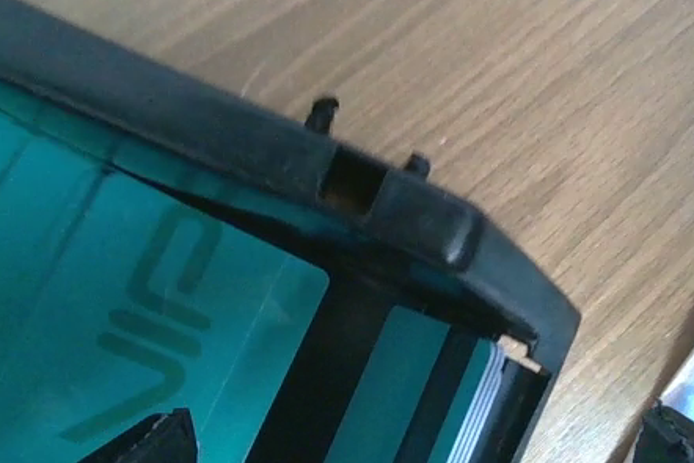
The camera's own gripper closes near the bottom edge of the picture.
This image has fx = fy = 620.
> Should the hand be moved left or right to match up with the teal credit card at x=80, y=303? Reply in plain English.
In this image, the teal credit card at x=80, y=303 sits on the gripper's left.
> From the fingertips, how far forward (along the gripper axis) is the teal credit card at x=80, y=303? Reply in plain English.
Counting only the direction the gripper points, the teal credit card at x=80, y=303 is ahead of the jaw tips by 1.6 in.
